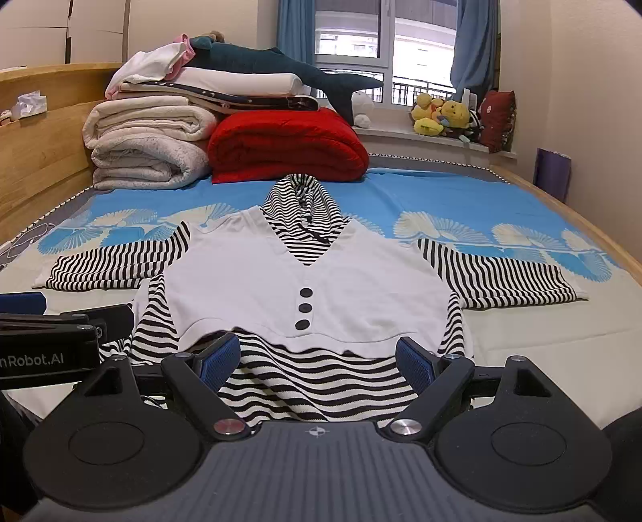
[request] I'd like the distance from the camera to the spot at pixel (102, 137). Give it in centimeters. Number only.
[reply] 90.8
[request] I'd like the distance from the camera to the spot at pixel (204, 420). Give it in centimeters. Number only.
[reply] 5.8
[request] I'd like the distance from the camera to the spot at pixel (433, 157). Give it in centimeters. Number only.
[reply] 146.6
